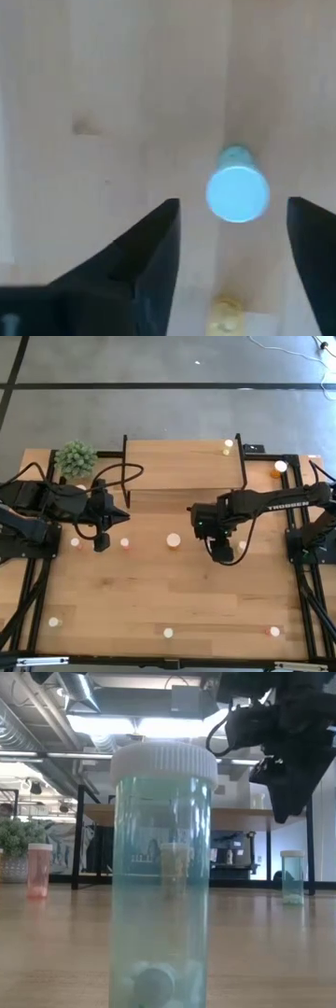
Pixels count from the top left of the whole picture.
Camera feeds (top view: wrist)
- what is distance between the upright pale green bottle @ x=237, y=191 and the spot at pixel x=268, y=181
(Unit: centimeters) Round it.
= 6
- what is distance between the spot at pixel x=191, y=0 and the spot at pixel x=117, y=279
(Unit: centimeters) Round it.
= 17
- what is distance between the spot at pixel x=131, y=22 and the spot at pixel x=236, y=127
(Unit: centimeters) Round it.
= 9
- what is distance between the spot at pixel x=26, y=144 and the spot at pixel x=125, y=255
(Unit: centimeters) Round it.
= 18
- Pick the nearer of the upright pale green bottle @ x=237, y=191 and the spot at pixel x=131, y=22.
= upright pale green bottle @ x=237, y=191
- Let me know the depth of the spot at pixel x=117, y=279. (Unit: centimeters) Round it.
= 6
